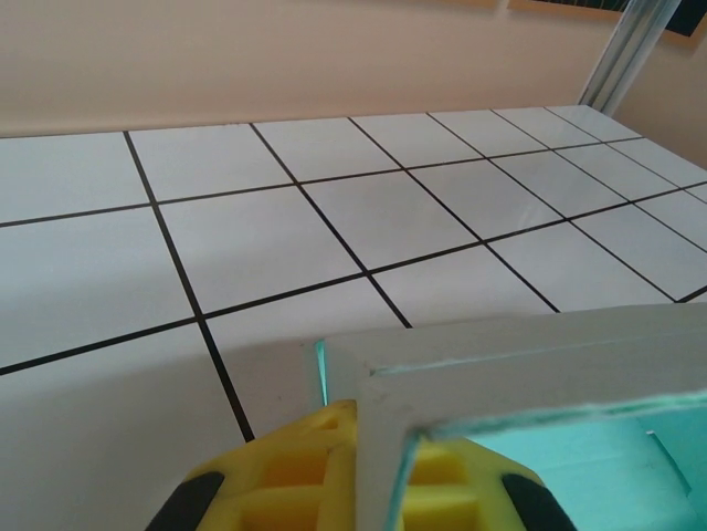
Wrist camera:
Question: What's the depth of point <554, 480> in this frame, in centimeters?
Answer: 18.3

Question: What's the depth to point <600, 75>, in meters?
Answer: 0.623

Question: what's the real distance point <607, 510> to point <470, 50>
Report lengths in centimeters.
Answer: 46.3

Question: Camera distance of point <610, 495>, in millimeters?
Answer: 186

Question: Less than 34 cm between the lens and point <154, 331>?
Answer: yes

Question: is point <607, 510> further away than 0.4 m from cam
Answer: no

